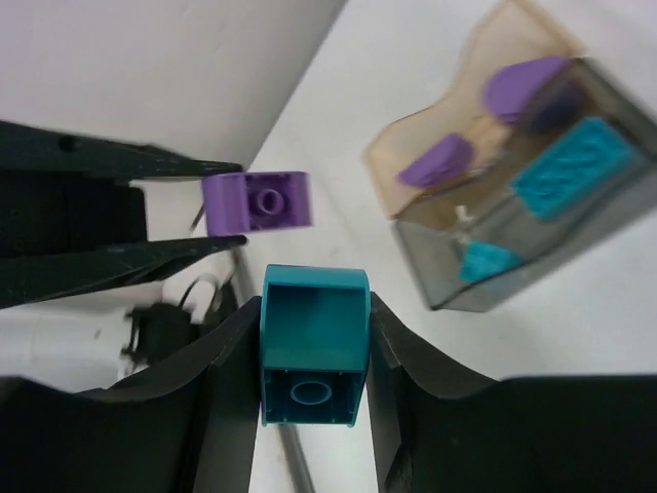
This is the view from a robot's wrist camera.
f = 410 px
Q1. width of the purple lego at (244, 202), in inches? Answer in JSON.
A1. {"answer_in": 1.2}

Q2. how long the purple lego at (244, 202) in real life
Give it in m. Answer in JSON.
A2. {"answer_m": 0.057}

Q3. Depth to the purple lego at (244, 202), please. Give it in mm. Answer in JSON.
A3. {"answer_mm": 212}

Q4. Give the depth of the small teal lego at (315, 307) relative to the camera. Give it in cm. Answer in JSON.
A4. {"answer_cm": 12.5}

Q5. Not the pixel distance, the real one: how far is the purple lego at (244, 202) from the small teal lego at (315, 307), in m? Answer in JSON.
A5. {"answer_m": 0.104}

